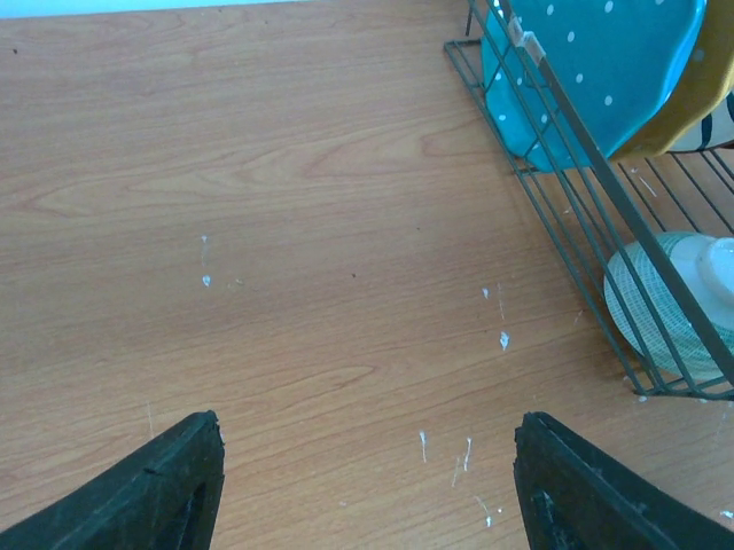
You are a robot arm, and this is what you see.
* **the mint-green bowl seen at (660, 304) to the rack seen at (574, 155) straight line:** 0.115 meters
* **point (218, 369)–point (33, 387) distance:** 0.112 meters
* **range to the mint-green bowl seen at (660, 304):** 0.293 meters
